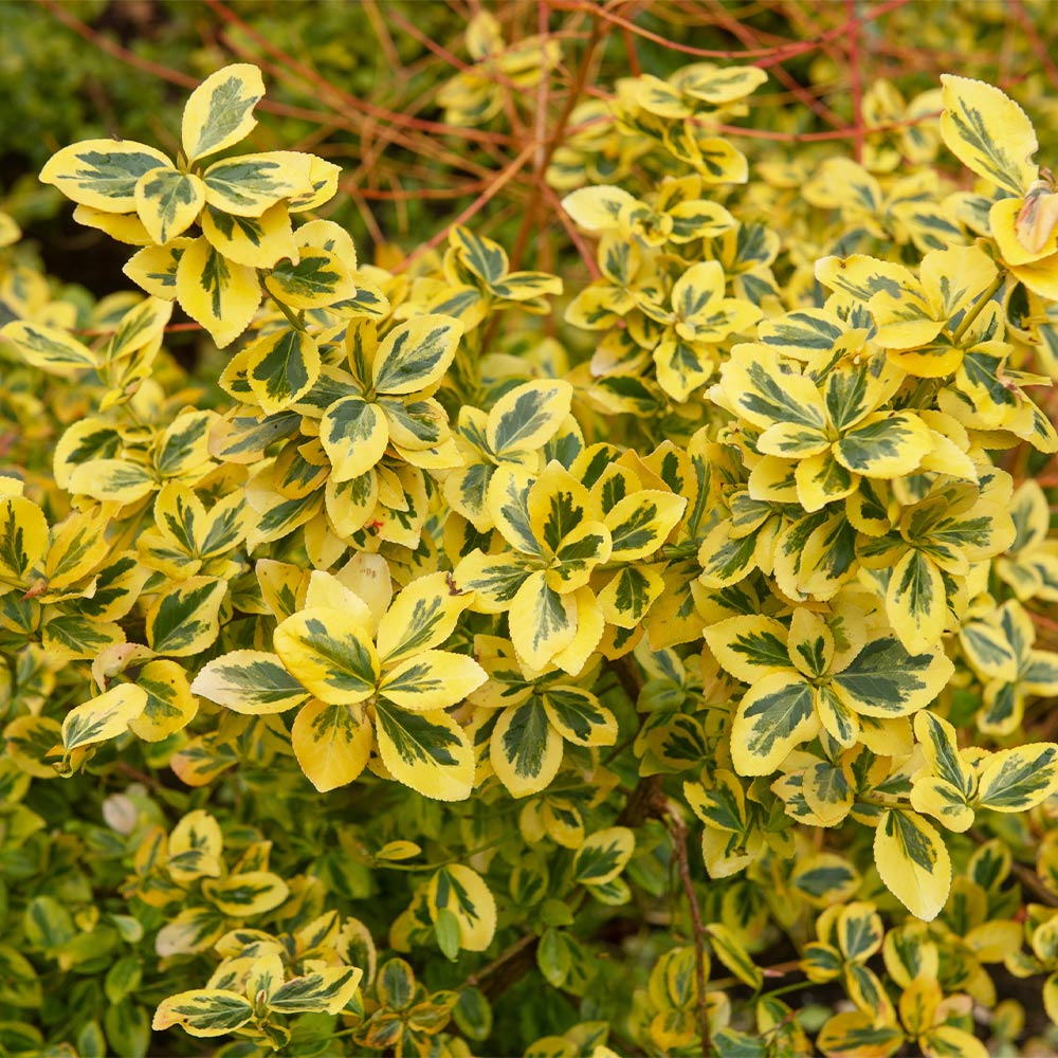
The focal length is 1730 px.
### How wide is the yellow-edged leaf @ (103,172), so I know how far to open the claw, in cm? No need to be exact. Use a full sentence.
The physical width of the yellow-edged leaf @ (103,172) comes out to 2 cm.

### If I'm looking through this camera, how far away is the variegated leaf @ (221,110), in cm? No need to be exact. Use a full sentence.
Measured from the camera, the variegated leaf @ (221,110) is 42 cm away.

### what length is the yellow-edged leaf @ (103,172)
Report lengths in cm. No need to be exact. Use a full sentence.
Judging from the image, the yellow-edged leaf @ (103,172) is about 3 cm long.

### Quick one: is the variegated leaf @ (221,110) under 4 cm wide?
Yes.

### please estimate depth for the yellow-edged leaf @ (103,172)
Report lengths in cm. No need to be exact. Use a full sentence.
Along the camera's viewing axis, the yellow-edged leaf @ (103,172) is 42 cm out.

